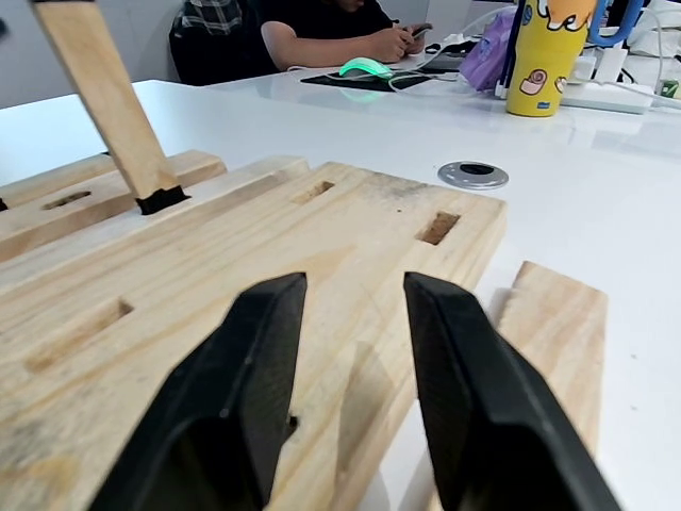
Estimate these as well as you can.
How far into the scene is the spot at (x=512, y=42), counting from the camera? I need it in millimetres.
460mm
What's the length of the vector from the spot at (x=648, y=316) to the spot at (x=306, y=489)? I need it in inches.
6.7in
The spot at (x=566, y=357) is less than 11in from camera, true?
yes
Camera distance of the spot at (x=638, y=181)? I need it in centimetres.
27.3cm
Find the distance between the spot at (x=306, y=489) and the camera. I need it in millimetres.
79mm
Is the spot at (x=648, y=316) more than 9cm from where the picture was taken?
yes
